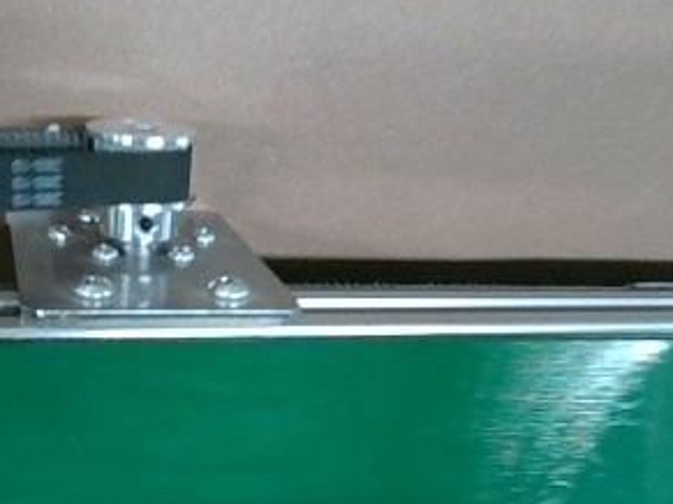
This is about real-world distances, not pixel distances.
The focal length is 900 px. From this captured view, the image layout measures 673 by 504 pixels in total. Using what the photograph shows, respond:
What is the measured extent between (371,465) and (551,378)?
1.64 inches

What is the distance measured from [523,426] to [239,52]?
0.104m

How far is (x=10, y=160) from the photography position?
15.5cm

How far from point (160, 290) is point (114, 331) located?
1.6 centimetres

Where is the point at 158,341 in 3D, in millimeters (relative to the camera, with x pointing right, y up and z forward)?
(-30, -15, 151)

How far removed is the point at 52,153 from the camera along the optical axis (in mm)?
159

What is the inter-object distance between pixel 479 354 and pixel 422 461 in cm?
2.5

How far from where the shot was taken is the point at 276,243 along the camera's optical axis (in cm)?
22.8

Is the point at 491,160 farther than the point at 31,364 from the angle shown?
Yes

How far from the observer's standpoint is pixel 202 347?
15.4cm

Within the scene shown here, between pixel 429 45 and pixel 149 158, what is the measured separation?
0.086m

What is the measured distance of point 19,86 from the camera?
194mm

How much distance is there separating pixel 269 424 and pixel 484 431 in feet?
0.155

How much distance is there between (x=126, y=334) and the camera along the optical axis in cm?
14.8

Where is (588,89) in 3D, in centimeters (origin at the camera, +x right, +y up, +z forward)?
(6.5, 4.2, 24.8)

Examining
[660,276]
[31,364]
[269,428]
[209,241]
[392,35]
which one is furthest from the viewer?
[660,276]

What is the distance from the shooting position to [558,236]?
260 mm

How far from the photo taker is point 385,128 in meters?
0.229

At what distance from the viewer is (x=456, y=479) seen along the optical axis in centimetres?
18.5

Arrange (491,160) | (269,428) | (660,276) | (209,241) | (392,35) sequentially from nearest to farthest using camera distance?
(269,428)
(209,241)
(392,35)
(491,160)
(660,276)

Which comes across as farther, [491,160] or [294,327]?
[491,160]

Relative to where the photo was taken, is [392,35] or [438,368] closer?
[438,368]

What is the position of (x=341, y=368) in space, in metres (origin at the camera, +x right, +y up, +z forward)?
(0.001, -0.022, 0.166)
